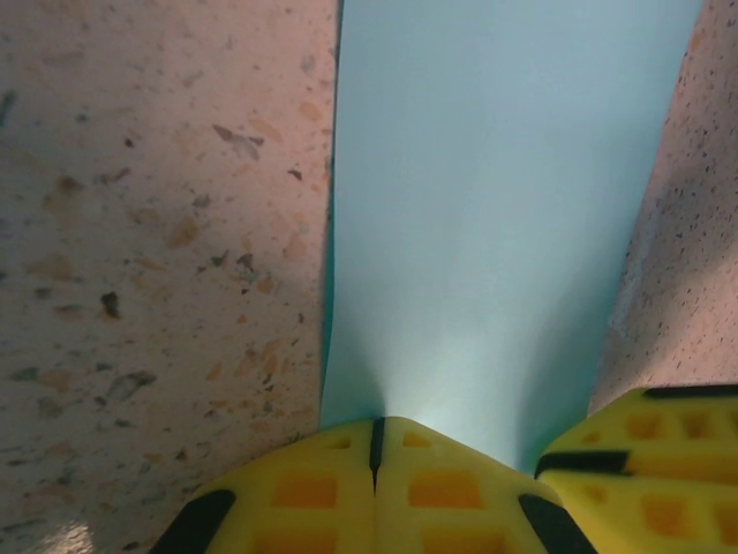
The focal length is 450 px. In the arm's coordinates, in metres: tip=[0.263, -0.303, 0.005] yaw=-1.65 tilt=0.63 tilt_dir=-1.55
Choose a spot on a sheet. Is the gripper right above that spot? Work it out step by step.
Sheet: pixel (496, 208)
Going straight down, the gripper lands at: (372, 439)
Gap right in the image ~ 0.031 m
Gap up in the image ~ 0.045 m
Image right, in the arm's axes = (cos(yaw), sin(yaw)) = (cos(-1.65), sin(-1.65)) = (-0.079, -0.997)
Image up, in the arm's axes = (-sin(yaw), cos(yaw)) = (0.997, -0.079)
Move = gap right * image right + gap up * image up = 0.031 * (-0.079, -0.997) + 0.045 * (0.997, -0.079) = (0.042, -0.034) m
Goal = tip + move = (0.263, -0.303) + (0.042, -0.034) = (0.305, -0.337) m
Distance to move = sqrt(0.042**2 + (-0.034)**2) = 0.054 m
Lined up (within 0.02 m)? 0.054 >= 0.02, so no
